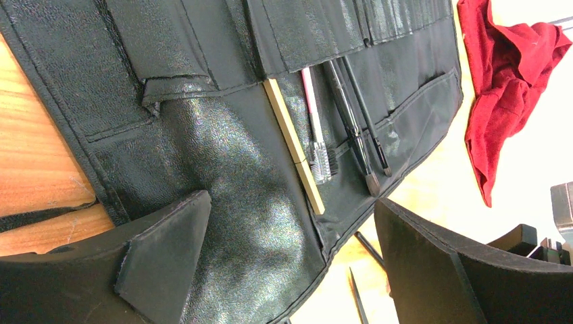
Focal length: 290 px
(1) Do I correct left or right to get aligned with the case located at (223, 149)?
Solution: My answer: left.
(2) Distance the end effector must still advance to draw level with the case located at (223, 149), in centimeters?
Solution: Something like 2.5 cm.
